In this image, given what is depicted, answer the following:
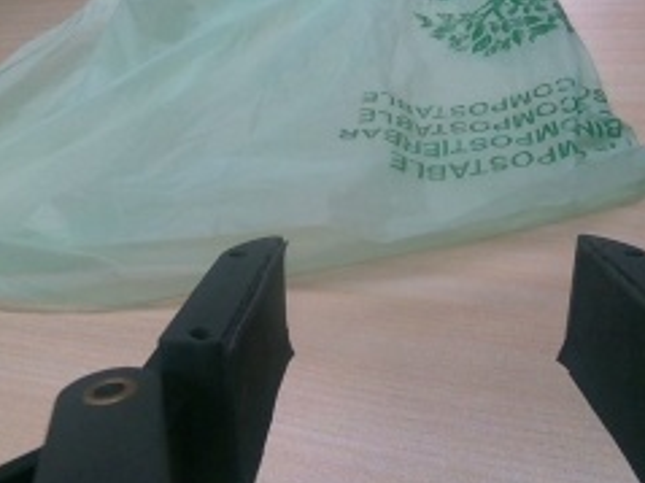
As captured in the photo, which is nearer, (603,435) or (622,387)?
(622,387)

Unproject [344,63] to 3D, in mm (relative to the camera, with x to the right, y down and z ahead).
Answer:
(11, -83, 272)

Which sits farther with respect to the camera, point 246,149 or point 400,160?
point 246,149

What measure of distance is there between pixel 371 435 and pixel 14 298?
0.487ft

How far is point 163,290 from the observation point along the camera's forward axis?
21.1 cm

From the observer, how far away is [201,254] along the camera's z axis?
0.716ft

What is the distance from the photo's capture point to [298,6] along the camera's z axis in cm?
32.0

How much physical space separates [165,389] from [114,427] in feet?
0.034

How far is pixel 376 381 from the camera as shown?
16.6 centimetres

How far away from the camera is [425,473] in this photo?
145 mm

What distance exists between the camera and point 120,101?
1.005 feet

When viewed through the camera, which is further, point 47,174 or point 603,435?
point 47,174

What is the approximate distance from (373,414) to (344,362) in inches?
0.75

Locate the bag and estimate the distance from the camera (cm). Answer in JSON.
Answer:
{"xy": [249, 114], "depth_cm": 27.4}

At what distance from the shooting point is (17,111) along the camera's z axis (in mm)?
314

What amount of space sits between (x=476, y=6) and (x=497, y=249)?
0.481 feet

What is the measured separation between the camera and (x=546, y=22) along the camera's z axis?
24.5 cm

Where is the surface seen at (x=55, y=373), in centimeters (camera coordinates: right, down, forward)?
(-8.5, 4.3, 19.7)
